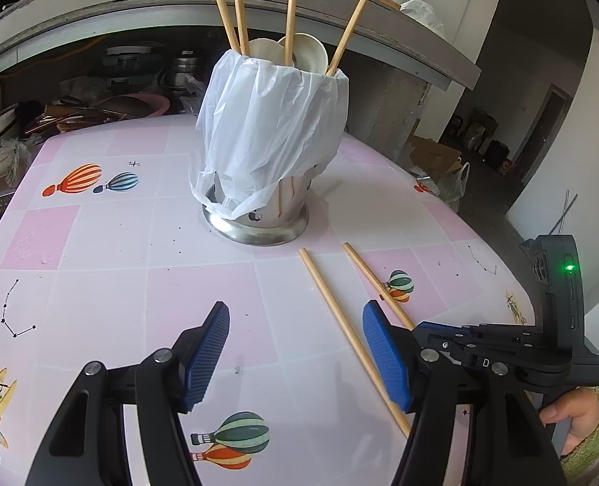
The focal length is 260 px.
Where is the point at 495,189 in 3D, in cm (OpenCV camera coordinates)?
(245.5, -66.9, 247.1)

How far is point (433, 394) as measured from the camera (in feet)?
0.188

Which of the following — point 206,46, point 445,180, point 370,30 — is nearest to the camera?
point 370,30

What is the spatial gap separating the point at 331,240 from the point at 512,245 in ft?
7.055

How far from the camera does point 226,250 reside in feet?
0.765

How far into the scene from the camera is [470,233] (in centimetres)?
39.2

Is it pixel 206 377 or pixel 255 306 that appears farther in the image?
pixel 255 306

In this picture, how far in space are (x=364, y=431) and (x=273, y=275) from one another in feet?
0.507

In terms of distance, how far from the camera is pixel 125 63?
46.3 centimetres

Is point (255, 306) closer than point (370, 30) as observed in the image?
Yes

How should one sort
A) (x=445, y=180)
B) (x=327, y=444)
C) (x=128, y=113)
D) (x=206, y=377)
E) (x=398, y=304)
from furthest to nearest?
(x=445, y=180)
(x=128, y=113)
(x=398, y=304)
(x=327, y=444)
(x=206, y=377)

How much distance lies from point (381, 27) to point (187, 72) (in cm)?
57.5

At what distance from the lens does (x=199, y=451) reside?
110 mm

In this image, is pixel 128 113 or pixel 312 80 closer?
pixel 312 80

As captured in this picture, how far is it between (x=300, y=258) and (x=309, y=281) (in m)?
0.028

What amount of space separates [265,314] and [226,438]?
10.4 cm

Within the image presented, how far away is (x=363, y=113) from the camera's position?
1.814 feet

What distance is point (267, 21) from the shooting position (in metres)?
0.289

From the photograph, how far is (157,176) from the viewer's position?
278 millimetres

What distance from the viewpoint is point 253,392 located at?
0.504ft

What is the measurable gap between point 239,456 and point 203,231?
0.201 meters

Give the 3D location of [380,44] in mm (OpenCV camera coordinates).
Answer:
(153, -373, 359)

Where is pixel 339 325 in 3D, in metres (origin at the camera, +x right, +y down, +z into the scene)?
(0.034, 0.070, 0.209)
